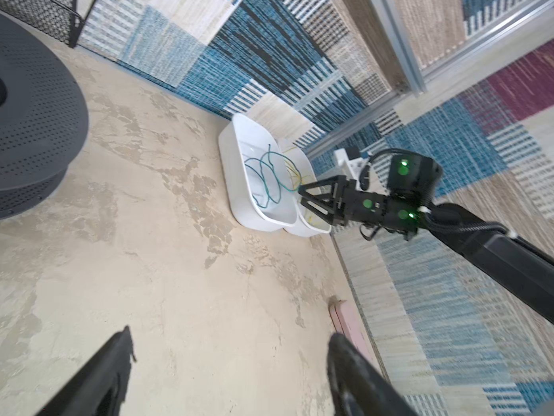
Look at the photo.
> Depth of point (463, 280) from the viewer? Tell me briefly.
About 75.6 cm from the camera.
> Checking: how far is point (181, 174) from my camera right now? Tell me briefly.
Estimated at 44.7 cm.
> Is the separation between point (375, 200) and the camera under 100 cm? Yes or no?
yes
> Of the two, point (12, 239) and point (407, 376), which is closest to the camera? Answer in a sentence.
Point (12, 239) is nearer the lens.
